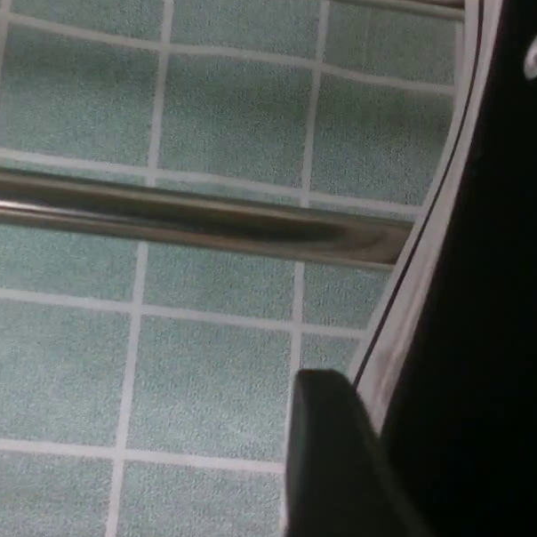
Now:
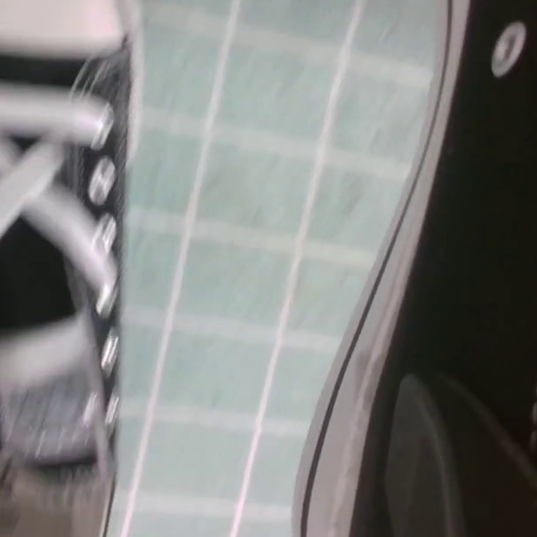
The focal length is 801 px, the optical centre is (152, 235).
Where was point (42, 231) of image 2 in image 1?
out of view
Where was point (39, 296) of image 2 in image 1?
out of view
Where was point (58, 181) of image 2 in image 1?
out of view
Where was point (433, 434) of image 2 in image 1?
on the gripper
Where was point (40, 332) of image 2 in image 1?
out of view
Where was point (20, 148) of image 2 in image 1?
out of view
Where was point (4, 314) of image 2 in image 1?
out of view
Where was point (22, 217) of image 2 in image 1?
out of view
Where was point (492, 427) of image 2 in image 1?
on the gripper
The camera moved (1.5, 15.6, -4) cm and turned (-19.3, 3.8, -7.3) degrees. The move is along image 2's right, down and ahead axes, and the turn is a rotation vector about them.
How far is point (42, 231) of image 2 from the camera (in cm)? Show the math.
In image 1: out of view, so can't triangulate
Estimated depth ~ 22.4 cm
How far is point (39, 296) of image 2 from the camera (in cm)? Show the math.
In image 1: out of view, so can't triangulate
Estimated depth ~ 22.2 cm
